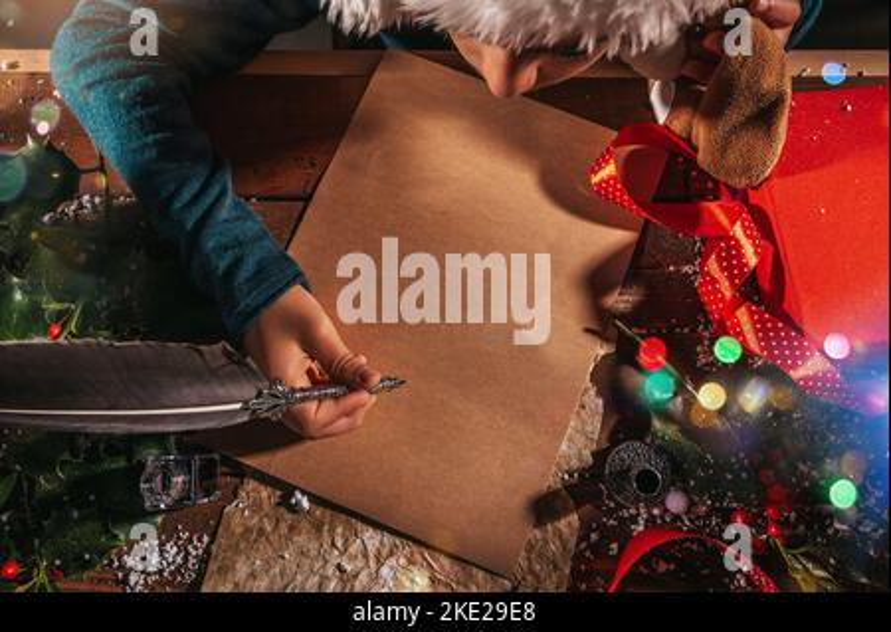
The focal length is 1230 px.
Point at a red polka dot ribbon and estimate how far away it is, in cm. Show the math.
Pixel: (723, 266)
Endpoints: (620, 131), (846, 407)
Span in pixels = sqrt((846 - 620)**2 + (407 - 131)**2) = 357 px
Real span ~ 23.5 cm
Depth = focal length * real span / span in pixels = 1230 * 23.5 / 357 = 81.0 cm
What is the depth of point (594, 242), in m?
0.822
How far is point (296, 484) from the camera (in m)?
0.808
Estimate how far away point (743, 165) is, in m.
0.793
